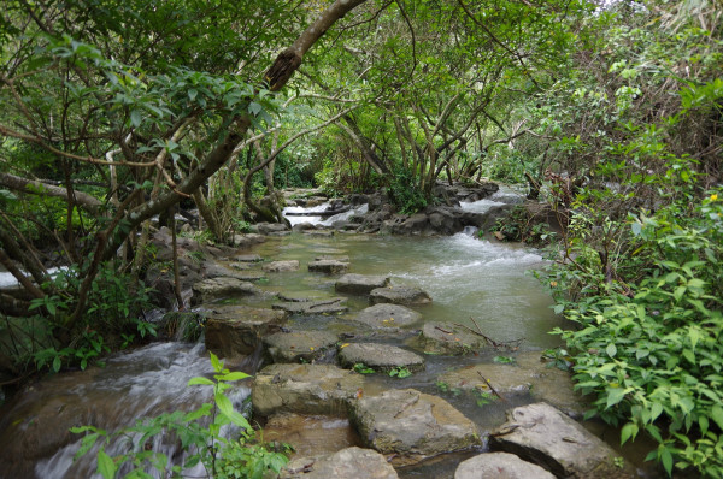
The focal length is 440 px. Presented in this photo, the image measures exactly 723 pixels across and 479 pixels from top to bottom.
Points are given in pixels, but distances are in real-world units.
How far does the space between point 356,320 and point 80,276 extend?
272 cm

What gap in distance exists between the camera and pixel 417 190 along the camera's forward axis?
14047 mm

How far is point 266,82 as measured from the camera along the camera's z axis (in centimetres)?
292

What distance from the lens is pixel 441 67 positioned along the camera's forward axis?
316 inches

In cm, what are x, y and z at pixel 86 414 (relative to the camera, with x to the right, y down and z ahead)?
(-200, 127, 319)

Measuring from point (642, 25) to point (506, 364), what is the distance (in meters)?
4.90

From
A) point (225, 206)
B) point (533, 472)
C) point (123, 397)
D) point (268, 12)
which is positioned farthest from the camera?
point (225, 206)

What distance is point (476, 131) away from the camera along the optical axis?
18.7 metres

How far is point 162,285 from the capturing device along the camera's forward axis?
217 inches

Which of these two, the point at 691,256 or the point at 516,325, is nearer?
the point at 691,256

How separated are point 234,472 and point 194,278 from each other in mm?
4571

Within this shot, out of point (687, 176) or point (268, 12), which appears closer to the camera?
point (687, 176)

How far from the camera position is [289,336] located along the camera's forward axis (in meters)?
4.31

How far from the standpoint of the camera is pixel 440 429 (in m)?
2.78

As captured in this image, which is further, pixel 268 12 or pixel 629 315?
pixel 268 12

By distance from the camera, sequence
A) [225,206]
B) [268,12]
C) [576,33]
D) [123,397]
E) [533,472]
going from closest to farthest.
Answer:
1. [533,472]
2. [123,397]
3. [268,12]
4. [576,33]
5. [225,206]

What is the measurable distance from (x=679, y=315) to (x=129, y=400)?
12.7 feet

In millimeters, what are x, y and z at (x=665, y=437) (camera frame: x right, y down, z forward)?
(1774, 1155, 2557)

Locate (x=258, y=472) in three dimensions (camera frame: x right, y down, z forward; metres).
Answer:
(-0.52, 1.17, 2.21)

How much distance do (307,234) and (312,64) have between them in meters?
8.16

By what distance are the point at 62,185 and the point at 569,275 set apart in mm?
5240

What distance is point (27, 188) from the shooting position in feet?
11.3

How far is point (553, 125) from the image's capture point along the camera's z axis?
17.4 feet
